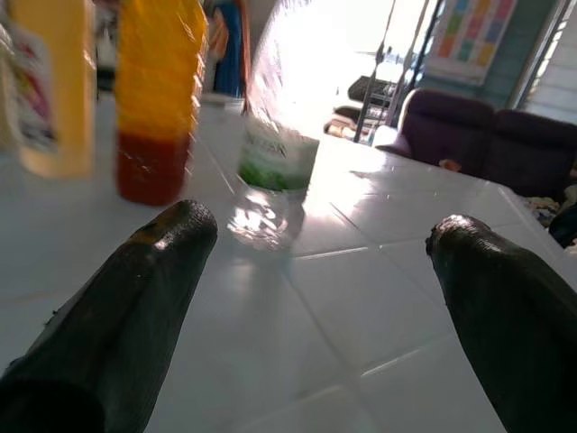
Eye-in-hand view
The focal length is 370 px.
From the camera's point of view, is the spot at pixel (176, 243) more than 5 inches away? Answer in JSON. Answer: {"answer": false}
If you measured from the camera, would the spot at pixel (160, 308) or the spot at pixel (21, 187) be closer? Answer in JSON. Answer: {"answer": "spot at pixel (160, 308)"}
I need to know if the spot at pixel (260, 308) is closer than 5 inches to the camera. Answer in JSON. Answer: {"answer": false}
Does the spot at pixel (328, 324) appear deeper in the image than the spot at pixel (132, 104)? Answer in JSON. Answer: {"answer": false}
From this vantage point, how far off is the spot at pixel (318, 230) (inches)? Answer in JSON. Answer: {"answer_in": 13.3}
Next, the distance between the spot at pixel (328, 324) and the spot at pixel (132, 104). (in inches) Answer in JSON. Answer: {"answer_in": 8.4}
